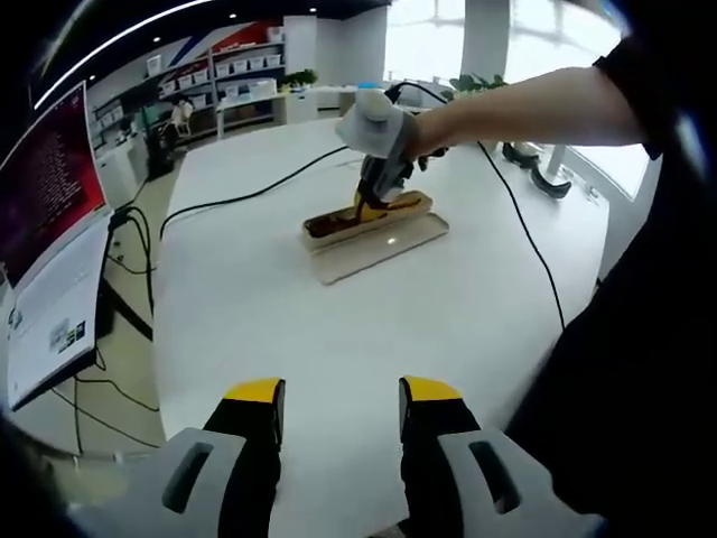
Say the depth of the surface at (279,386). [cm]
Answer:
about 9.1 centimeters
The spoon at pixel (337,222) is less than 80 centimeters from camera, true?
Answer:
yes
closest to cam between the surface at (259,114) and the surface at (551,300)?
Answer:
the surface at (551,300)
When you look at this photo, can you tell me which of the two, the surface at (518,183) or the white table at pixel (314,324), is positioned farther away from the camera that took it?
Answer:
the surface at (518,183)
